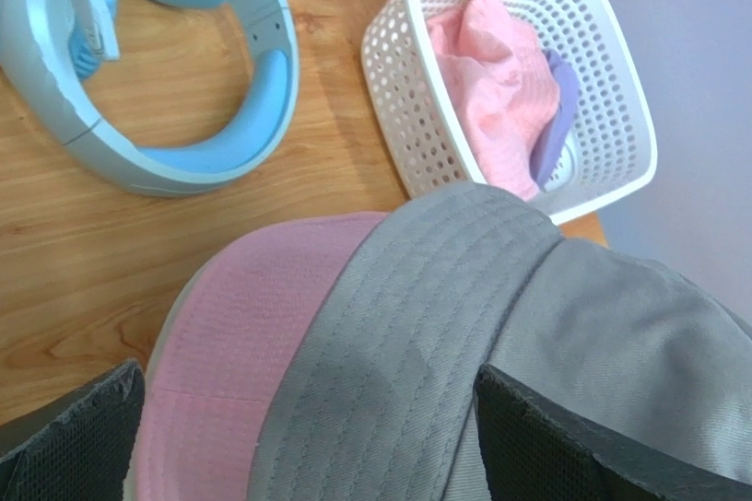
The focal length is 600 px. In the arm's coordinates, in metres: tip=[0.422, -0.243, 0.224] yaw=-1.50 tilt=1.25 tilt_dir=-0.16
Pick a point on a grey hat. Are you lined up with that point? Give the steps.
Grey hat: at (467, 289)
Where the gripper would land if it went straight down: (74, 432)
Offset right in the picture: about 0.063 m
Offset up in the picture: about 0.036 m
Picture right, in the arm's axes = (cos(yaw), sin(yaw)) = (cos(-1.50), sin(-1.50)) = (0.071, -0.997)
Picture up, in the arm's axes = (-sin(yaw), cos(yaw)) = (0.997, 0.071)
Move = offset right * picture right + offset up * picture up = 0.063 * (0.071, -0.997) + 0.036 * (0.997, 0.071) = (0.040, -0.060) m
Goal = tip + move = (0.422, -0.243) + (0.040, -0.060) = (0.462, -0.303) m
Length of the move = sqrt(0.040^2 + (-0.060)^2) = 0.072 m
Lined up (within 0.02 m)? 0.072 >= 0.02, so no
